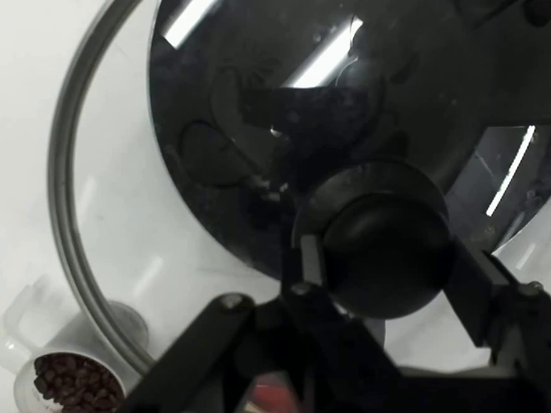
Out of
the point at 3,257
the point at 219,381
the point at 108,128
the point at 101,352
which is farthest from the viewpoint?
the point at 3,257

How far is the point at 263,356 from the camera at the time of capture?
0.380ft

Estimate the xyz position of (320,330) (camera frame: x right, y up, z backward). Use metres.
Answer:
(0.010, -0.028, -0.101)

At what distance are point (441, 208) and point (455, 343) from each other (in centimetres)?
30.7

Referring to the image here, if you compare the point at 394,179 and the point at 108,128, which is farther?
the point at 108,128

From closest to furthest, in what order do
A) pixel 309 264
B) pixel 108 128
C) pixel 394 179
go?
pixel 309 264 → pixel 394 179 → pixel 108 128

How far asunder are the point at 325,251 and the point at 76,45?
293mm

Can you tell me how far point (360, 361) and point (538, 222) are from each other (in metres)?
0.357

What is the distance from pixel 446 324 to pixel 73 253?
0.335 meters

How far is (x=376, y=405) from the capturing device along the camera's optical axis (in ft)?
0.256

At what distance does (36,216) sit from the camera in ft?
1.299

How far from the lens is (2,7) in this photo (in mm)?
351

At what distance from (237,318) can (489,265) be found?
0.268ft

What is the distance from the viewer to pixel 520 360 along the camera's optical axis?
9.5 centimetres

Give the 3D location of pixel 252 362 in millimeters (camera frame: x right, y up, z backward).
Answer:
(-6, -39, -115)

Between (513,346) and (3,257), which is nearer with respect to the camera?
(513,346)

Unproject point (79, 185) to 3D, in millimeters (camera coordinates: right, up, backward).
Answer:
(-160, 17, -386)

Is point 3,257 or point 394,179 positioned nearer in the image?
point 394,179

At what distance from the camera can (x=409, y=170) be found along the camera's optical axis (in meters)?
0.172

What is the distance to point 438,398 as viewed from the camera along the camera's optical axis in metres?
0.085

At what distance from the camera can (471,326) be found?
14.0 centimetres

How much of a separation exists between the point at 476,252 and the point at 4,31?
0.368 m

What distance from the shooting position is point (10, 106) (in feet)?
1.217
